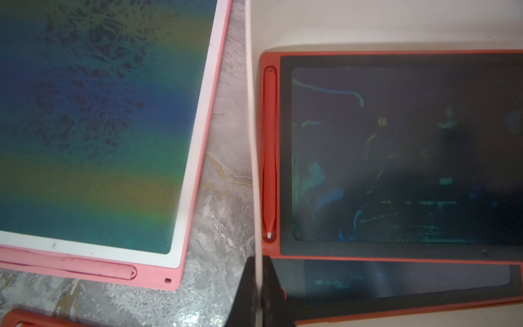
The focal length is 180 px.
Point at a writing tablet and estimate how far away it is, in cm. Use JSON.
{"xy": [396, 139], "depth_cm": 13.9}
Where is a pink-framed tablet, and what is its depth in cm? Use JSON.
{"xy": [109, 74], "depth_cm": 14.7}
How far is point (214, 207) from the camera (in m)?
0.150
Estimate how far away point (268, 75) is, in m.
0.144
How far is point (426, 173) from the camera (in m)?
0.139
